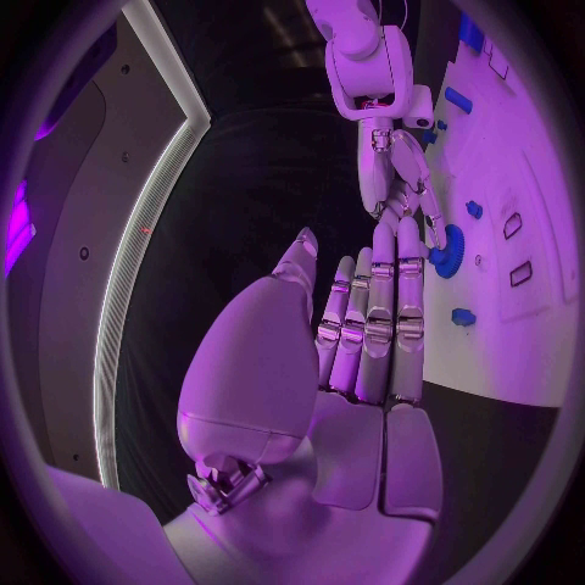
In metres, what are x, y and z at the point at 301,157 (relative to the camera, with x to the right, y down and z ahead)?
(0.038, -0.617, 0.822)

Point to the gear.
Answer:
[446,250]

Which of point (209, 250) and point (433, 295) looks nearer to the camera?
point (433, 295)

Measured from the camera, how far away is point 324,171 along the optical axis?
2.526 ft

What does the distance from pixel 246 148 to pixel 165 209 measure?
77.9 cm

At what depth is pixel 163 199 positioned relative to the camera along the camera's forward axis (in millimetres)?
1011

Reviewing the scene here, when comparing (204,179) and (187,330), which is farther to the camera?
(204,179)

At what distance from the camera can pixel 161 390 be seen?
29.73 inches

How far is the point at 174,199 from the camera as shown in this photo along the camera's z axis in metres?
1.036

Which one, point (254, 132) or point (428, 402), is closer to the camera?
point (428, 402)

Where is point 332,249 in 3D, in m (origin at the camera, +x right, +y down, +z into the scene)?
(0.159, -0.150, 0.688)

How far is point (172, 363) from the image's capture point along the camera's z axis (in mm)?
767

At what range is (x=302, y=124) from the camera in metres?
0.877

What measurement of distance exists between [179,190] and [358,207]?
4.326ft

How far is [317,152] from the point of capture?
2.636ft

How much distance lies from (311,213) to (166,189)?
1.230m

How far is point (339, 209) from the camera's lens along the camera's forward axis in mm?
713

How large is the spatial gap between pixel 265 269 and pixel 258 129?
918mm
